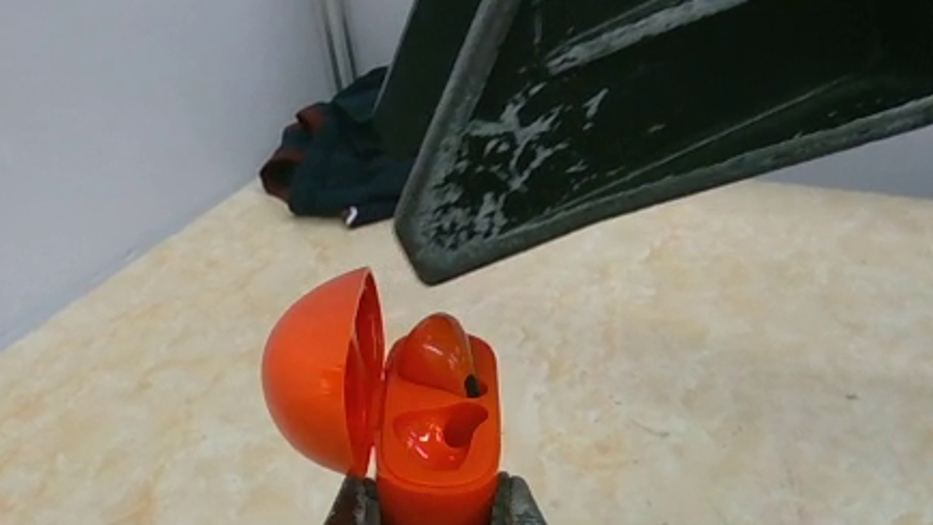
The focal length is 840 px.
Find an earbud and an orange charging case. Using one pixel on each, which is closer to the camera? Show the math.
Earbud: at (435, 358), depth ≈ 14.6 cm
Orange charging case: at (338, 401), depth ≈ 12.5 cm
Depths: 12.5 < 14.6
Closer to the camera: orange charging case
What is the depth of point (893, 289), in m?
0.595
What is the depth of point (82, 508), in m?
0.524
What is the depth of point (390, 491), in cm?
12.9
